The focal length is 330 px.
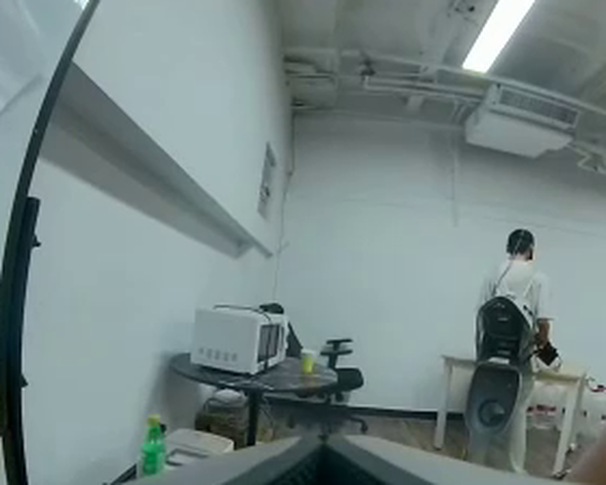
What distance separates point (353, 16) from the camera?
2427 mm

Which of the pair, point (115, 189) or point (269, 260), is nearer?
point (115, 189)

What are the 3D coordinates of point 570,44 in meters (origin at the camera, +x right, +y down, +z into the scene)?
(2.245, -1.809, 2.125)

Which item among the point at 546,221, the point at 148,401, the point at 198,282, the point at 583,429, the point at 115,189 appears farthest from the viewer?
the point at 546,221

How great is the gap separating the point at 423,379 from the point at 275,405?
4.766 ft

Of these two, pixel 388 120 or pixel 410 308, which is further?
pixel 388 120

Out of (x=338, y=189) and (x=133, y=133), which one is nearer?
(x=133, y=133)

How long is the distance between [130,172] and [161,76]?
34.7 cm

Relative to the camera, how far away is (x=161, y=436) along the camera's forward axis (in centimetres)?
69.4

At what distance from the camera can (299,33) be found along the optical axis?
8.102ft

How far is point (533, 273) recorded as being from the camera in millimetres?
1680

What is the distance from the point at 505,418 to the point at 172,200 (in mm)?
2183

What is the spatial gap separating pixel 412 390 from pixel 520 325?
1.616m

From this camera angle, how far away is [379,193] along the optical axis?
3.266 meters

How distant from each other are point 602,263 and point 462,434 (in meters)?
2.642

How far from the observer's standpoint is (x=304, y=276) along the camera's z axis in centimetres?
314.8

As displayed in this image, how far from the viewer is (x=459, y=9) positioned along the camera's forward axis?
213.3 cm

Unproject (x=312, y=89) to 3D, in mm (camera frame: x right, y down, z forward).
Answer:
(81, -1515, 3133)

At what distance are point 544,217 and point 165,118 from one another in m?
3.741

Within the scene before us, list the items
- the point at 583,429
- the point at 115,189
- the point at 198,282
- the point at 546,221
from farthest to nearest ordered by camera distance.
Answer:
the point at 546,221 → the point at 583,429 → the point at 198,282 → the point at 115,189

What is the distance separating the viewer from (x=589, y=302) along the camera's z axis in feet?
9.414

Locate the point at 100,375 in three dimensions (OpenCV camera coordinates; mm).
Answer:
(-688, 427, 953)

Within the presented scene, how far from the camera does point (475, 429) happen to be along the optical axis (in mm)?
1694
